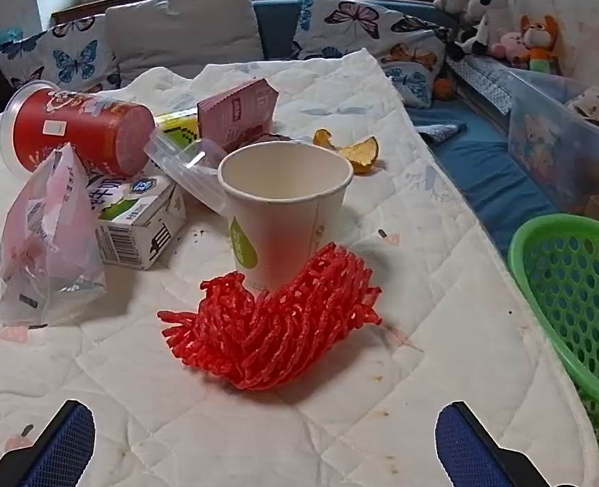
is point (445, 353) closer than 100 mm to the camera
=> no
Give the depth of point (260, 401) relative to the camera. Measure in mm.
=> around 209 mm
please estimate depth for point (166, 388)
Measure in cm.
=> around 21 cm
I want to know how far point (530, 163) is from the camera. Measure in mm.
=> around 1047 mm
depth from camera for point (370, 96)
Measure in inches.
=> around 22 in
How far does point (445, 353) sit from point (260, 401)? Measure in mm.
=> around 110 mm
